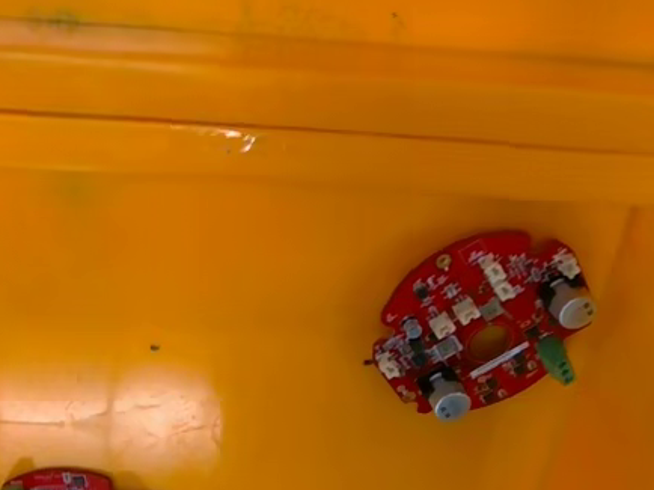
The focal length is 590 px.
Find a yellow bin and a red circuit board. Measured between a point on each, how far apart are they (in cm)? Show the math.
Yellow bin: pixel (180, 156), depth ≈ 16.0 cm
Red circuit board: pixel (443, 290), depth ≈ 23.5 cm
Difference in the image plane ≈ 9.9 cm
Depth difference = 23.5 − 16.0 = 7.5 cm
Straight-line distance = √(difference in the image plane² + depth difference²) = √(9.9² + 7.5²) = 12.4 cm
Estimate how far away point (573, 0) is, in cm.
20.4
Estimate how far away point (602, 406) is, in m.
0.26
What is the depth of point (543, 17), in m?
0.21
